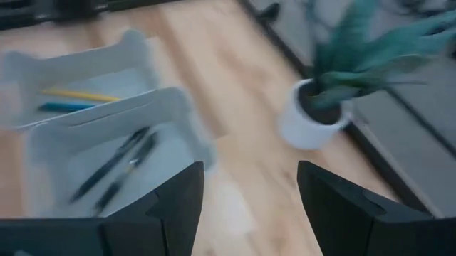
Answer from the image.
Ignoring the half of the frame that the part of the adjoining tray at (43, 67) is missing from, which half remains to look at, left or right?
Answer:
Left
If the gripper moves right in the camera's view, relative to the yellow pencil at (80, 94) is it heading toward it or away from it?
Answer:
Away from it
